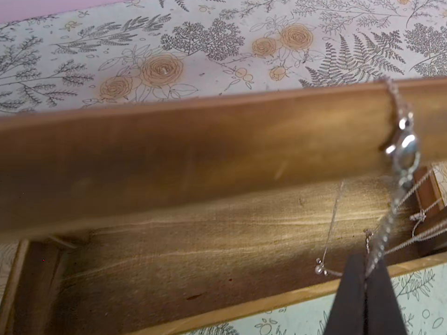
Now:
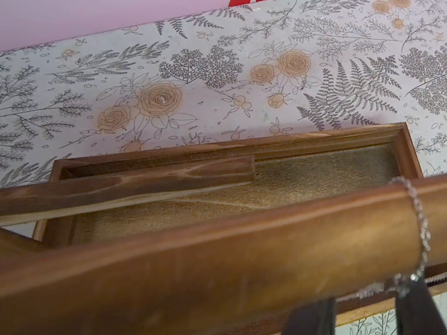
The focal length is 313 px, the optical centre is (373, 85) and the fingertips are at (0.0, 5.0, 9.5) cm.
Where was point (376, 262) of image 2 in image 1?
[345, 150]
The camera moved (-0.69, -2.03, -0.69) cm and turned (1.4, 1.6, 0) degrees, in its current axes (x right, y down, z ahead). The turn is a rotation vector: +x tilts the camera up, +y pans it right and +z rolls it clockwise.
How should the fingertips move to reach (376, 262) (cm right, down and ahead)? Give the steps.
Same point in image 1: (345, 150)
Lens distortion: small
Corrected for the turn = (345, 150) rotated by (-1.4, -1.6, 0) degrees = (336, 158)
Disparity in y = 158 − 262 = -104 px
Pixels from centre = 158 − 85 = 73 px
Depth = (focal length × move down − pixels from centre × move ahead) / disparity = (313 × (-2.03) − 73 × (-0.69)) / (-104) = (-635.39 − (-50.37)) / (-104) = -585.02 / (-104) = 5.6 cm
Right of the camera ≈ 0.1 cm
Down from the camera ≈ 3.0 cm
From the fingertips = (right, down, depth) − fingertips = (0.1, 3.0, 5.6) − (0.0, 5.0, 9.5) = (0.1, -2.0, -3.9) cm
If I closed now, would that point be between the fingertips? no
